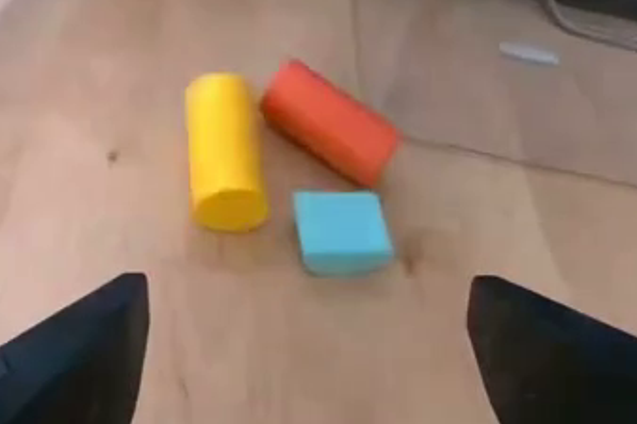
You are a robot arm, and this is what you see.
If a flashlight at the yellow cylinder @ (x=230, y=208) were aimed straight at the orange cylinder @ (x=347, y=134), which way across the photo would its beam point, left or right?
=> right
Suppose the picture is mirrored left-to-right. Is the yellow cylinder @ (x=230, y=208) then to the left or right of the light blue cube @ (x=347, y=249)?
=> right
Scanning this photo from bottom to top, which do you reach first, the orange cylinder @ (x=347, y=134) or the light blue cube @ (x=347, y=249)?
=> the light blue cube
